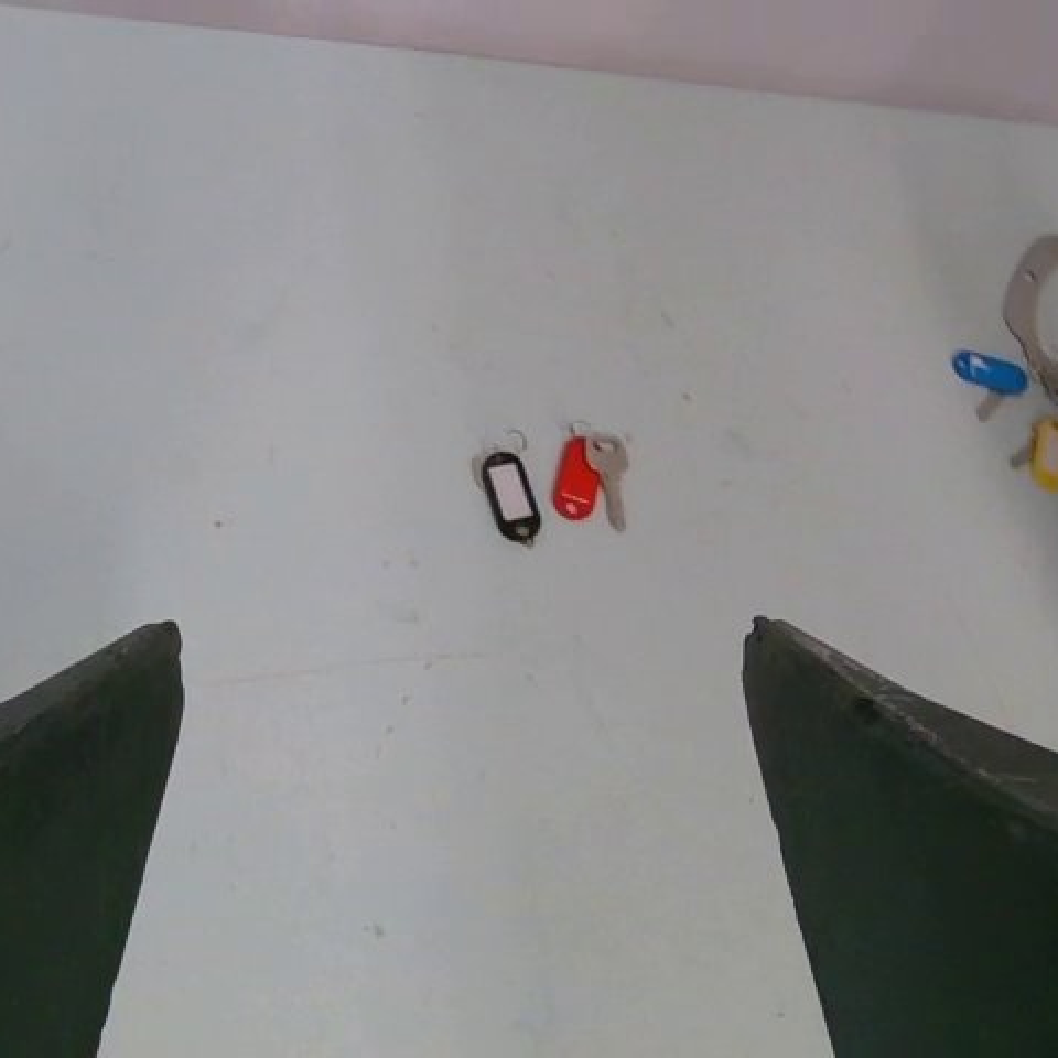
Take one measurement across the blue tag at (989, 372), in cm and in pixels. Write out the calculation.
Actual size ≈ 5.1 cm
Edge pixels: (953, 360), (1029, 386)
Size in pixels = √((1029 - 953)² + (386 - 360)²) = 80 px
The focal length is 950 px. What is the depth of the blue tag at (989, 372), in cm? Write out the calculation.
Distance = focal length · actual size / size in pixels = 950 · 5.1 / 80 = 60.6 cm
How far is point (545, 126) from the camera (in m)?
0.589
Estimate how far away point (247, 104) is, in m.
0.545
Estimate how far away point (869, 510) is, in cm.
52.2
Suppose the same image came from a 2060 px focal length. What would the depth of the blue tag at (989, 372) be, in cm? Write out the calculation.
Distance = focal length · actual size / size in pixels = 2060 · 5.1 / 80 = 131.3 cm
